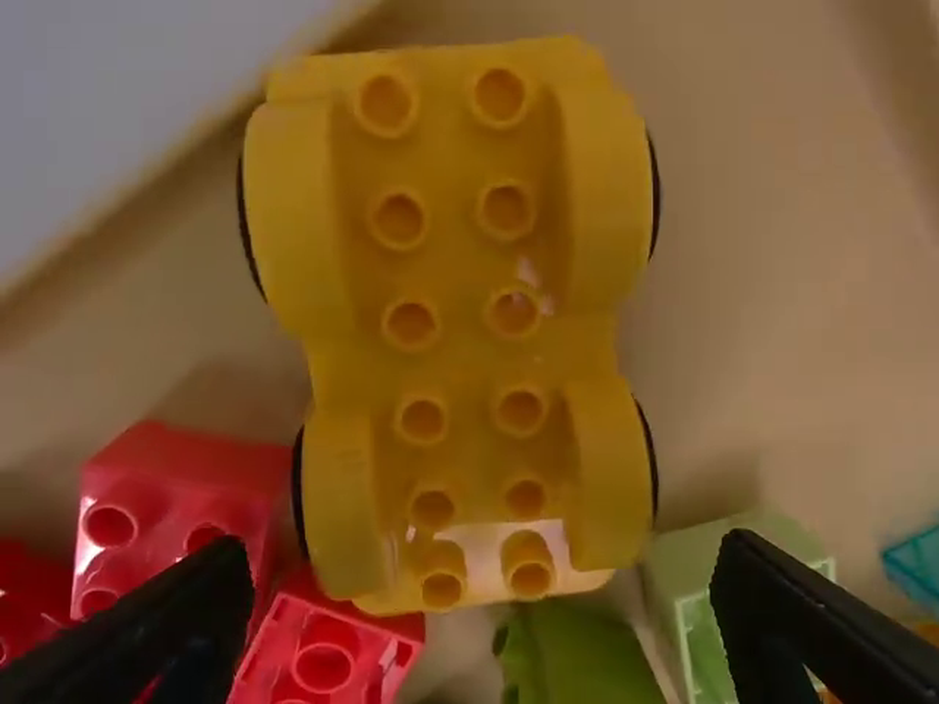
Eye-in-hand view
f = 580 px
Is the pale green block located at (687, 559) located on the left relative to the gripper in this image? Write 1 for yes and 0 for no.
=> 0
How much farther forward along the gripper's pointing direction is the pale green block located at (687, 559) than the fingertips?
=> The approach depth from the fingertips to the pale green block located at (687, 559) is about 1.9cm.
